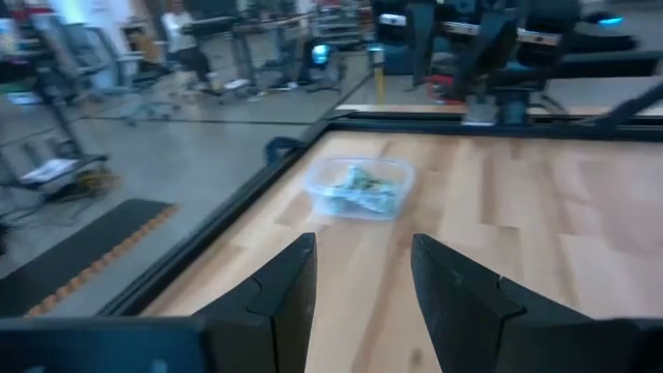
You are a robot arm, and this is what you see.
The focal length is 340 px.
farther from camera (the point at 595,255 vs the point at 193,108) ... point at 193,108
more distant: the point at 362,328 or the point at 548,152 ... point at 548,152
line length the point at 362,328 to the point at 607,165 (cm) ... 45
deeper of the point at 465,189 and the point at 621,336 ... point at 465,189
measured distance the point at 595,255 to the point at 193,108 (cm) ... 451
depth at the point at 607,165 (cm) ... 49
